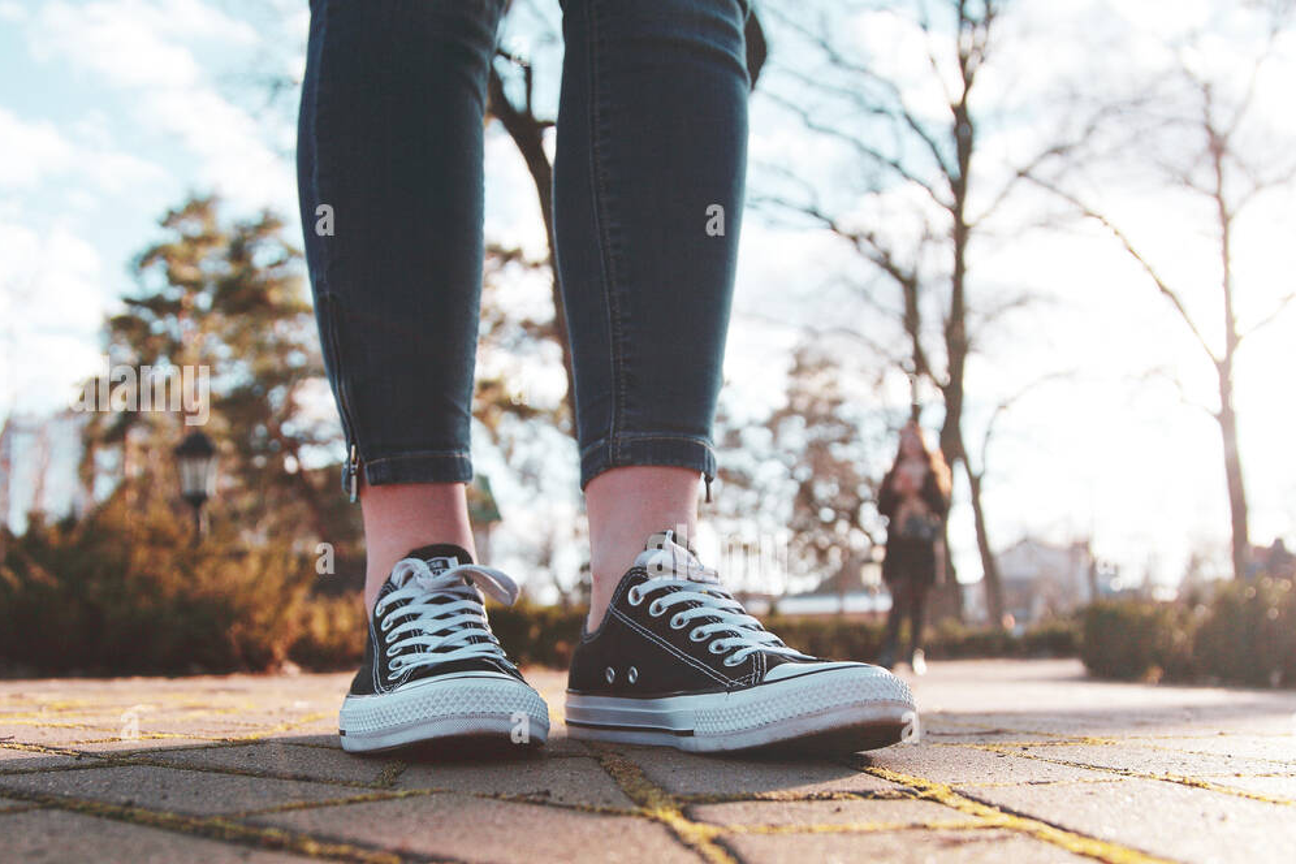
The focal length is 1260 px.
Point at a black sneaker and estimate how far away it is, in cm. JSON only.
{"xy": [717, 672], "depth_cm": 68.8}
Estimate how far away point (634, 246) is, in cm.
71.7
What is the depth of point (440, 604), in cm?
71.8
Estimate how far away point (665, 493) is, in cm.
73.5
